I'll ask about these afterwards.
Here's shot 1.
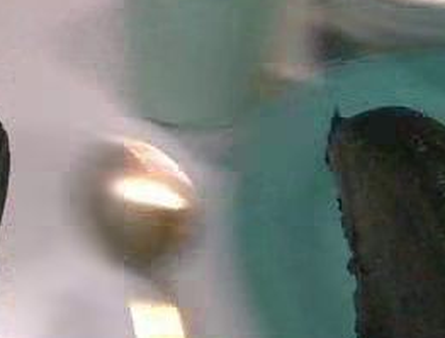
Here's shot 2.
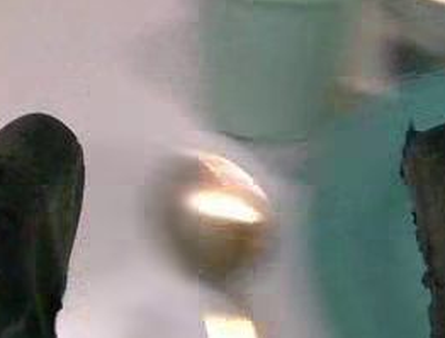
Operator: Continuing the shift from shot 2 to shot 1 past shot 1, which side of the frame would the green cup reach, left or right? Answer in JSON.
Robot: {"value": "left"}
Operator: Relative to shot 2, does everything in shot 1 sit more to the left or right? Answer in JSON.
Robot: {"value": "left"}
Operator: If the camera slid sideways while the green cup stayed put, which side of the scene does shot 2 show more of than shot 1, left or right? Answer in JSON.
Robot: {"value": "left"}
